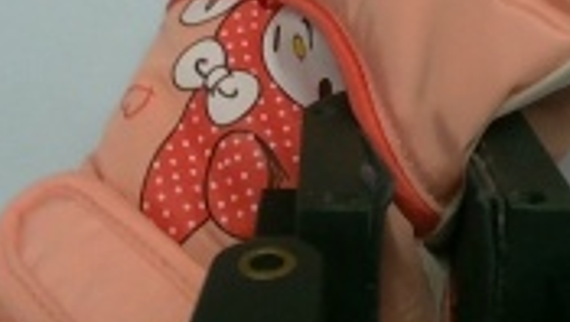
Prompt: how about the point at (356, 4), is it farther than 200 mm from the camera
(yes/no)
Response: no

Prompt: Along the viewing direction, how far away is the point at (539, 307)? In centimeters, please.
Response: 7.6 cm

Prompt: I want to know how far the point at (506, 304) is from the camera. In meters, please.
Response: 0.077 m

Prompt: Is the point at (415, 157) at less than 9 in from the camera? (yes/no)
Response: yes

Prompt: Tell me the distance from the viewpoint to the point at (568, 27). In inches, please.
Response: 3.3 in

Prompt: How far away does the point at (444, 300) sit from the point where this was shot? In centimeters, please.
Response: 9.2 cm

